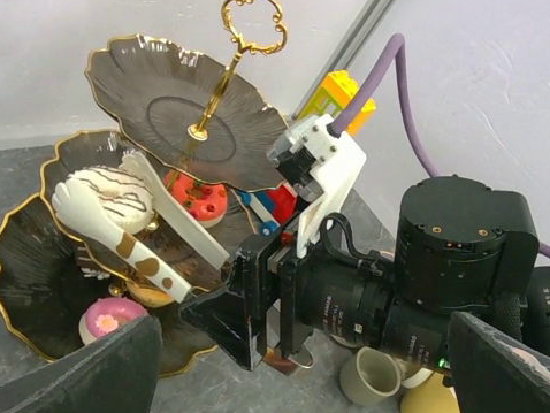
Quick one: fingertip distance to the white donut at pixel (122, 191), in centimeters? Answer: Something like 29 centimeters.
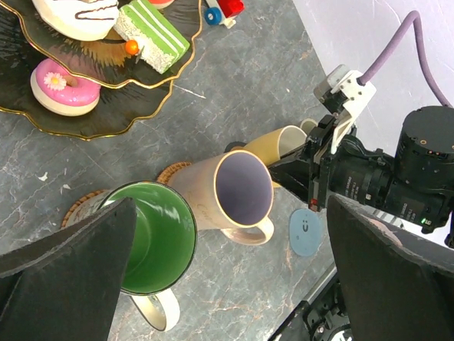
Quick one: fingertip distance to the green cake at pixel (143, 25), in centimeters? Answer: Something like 22 centimeters.
